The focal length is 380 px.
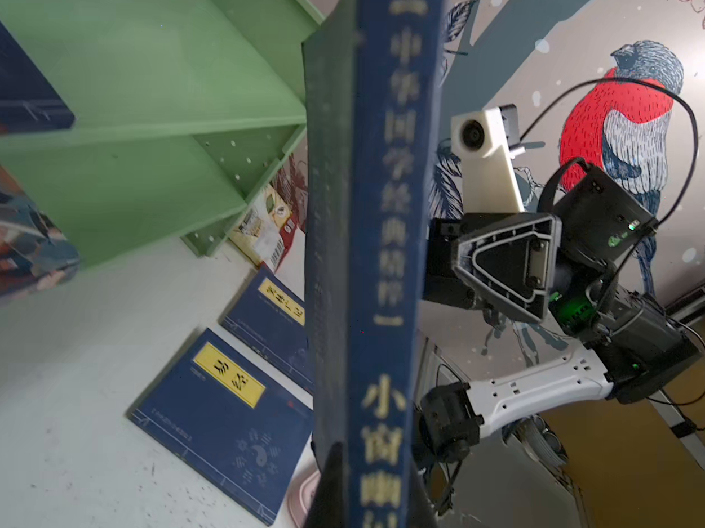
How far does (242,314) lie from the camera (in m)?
0.56

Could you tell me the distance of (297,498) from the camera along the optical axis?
1.464 ft

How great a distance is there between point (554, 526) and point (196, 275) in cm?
83.0

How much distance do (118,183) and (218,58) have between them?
160 millimetres

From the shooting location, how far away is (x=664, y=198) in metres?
0.64

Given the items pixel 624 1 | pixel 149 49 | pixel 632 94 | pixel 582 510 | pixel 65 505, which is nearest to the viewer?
pixel 149 49

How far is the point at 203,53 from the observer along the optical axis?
361mm

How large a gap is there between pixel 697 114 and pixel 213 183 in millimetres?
748

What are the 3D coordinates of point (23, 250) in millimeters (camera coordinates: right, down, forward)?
(-229, -10, 274)

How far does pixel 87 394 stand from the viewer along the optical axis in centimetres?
39.0

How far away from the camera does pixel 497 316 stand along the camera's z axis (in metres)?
0.31

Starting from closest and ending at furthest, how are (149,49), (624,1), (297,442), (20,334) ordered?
(149,49), (20,334), (297,442), (624,1)

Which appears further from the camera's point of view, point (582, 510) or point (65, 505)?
point (582, 510)

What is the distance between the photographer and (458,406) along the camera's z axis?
542mm

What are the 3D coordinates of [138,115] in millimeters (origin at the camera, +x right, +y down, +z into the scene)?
(-135, -89, 242)

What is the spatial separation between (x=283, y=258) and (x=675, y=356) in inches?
23.26

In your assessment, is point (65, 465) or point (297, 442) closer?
point (65, 465)

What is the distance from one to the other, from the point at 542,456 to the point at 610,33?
802 millimetres

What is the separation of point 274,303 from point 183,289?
0.14 meters

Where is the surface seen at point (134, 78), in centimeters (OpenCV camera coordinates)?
(-15.0, -12.1, 26.4)

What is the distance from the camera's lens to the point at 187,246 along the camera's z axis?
0.58m

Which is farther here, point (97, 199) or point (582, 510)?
point (582, 510)

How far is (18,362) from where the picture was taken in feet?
1.21
